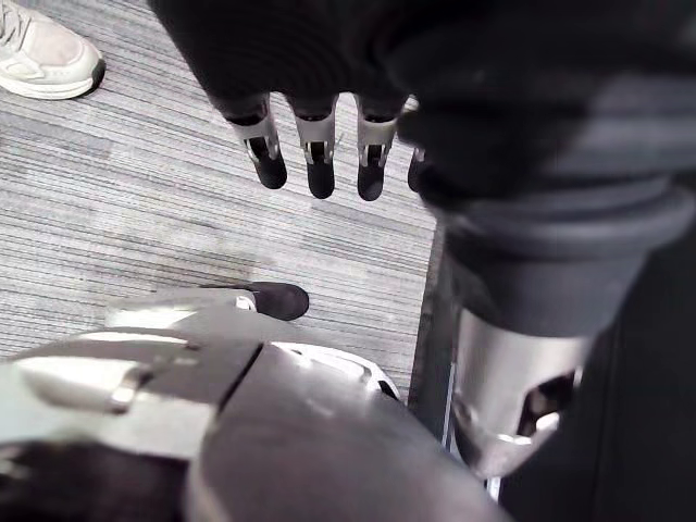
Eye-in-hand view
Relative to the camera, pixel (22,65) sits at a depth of 44 cm.
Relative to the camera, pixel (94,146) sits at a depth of 48 cm.
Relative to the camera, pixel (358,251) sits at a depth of 61 cm.
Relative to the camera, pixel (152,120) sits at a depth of 51 cm.
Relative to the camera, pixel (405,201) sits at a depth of 65 cm.
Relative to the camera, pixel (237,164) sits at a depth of 55 cm.
